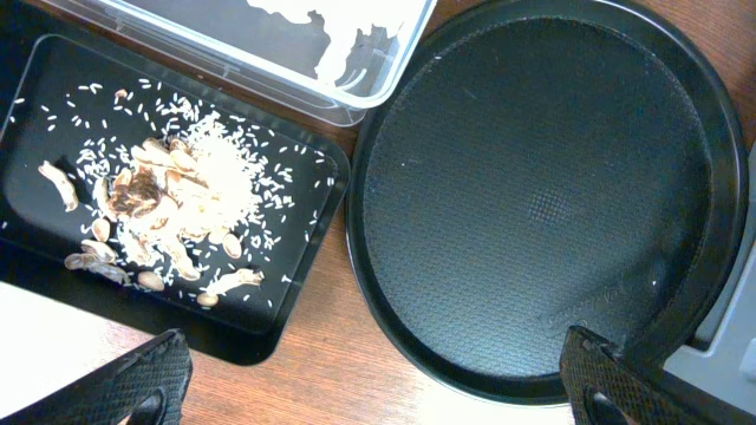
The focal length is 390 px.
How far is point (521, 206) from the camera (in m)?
0.346
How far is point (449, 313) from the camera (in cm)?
34.8
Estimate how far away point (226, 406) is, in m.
0.337
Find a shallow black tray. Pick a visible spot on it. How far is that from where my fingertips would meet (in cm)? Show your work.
Where the fingertips would meet: pixel (375, 349), depth ≈ 9.5 cm
Shallow black tray: pixel (56, 58), depth ≈ 28.9 cm
Ahead = object depth − fingertip depth = 28.9 − 9.5 = 19.4 cm
Right of the fingertips ≈ -24.5 cm
Down from the fingertips ≈ -15.2 cm
Straight-line distance = √(ahead² + right² + down²) = √(19.4² + (-24.5)² + (-15.2)²) = 34.8 cm
